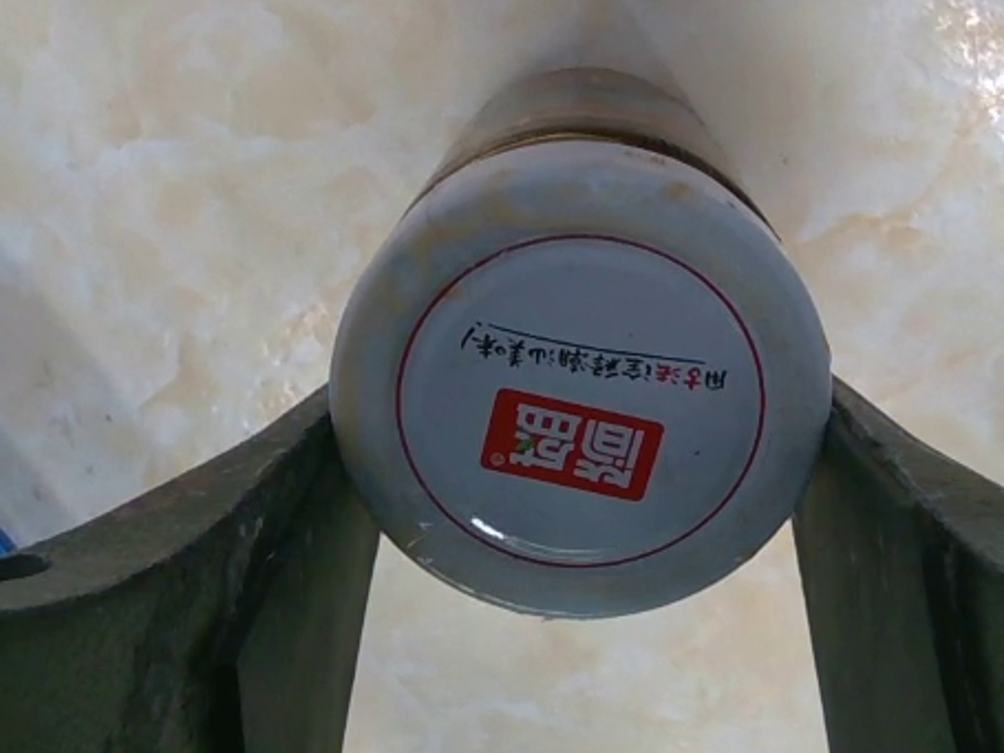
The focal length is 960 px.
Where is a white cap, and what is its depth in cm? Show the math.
Position in the image: (581, 380)
Edges: (347, 309), (817, 449)
Size in the image = √((817 - 347)² + (449 - 309)²) = 490 px
Real size ≈ 6.0 cm
Depth = focal length · real size / size in the image = 960 · 6.0 / 490 = 11.8 cm
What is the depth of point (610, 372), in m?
0.114
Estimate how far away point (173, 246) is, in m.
0.228
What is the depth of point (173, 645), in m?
0.071
